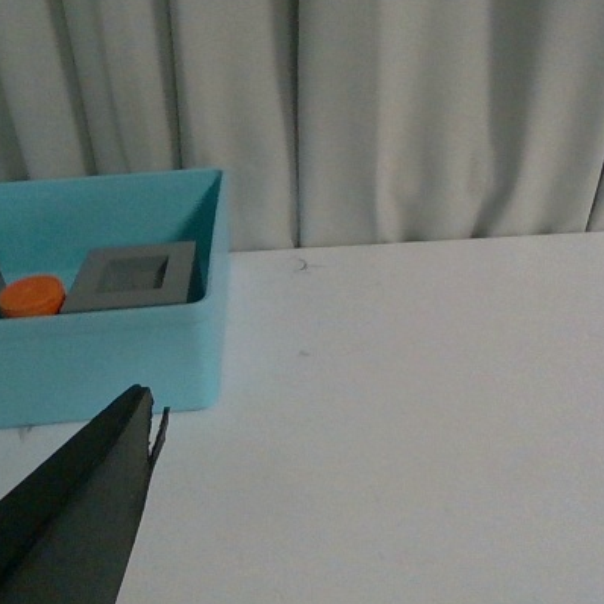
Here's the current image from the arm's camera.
Is the gap between the fingertips and the box seen at x=166, y=352 smaller than 220mm?
(A) Yes (B) No
B
